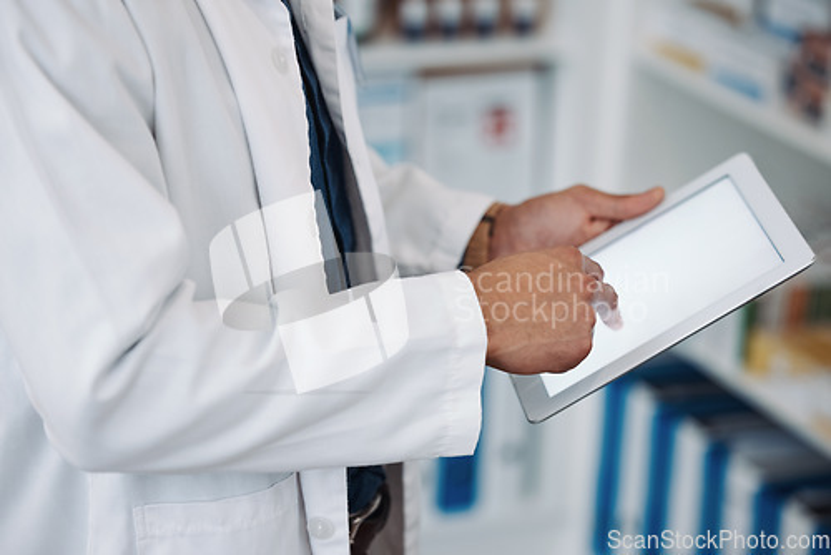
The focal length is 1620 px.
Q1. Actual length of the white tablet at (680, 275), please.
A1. 24.0 centimetres

